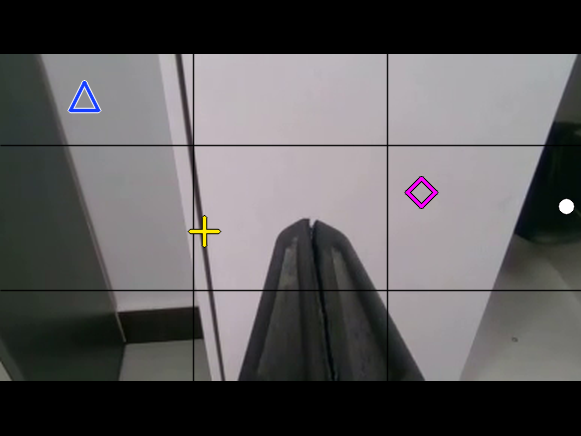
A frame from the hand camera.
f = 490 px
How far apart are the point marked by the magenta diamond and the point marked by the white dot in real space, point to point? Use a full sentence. Between the point marked by the magenta diamond and the point marked by the white dot, the distance is 199 millimeters.
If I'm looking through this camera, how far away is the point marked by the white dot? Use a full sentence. The scene depth at the point marked by the white dot is 463 millimeters.
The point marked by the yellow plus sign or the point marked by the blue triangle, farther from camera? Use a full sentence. As for the point marked by the yellow plus sign and the point marked by the blue triangle, the farther away is the point marked by the blue triangle.
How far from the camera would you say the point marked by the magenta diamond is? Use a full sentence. Measured from the camera, the point marked by the magenta diamond is 352 millimeters away.
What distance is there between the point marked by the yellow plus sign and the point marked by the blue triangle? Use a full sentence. The real-world distance between the point marked by the yellow plus sign and the point marked by the blue triangle is approximately 302 millimeters.
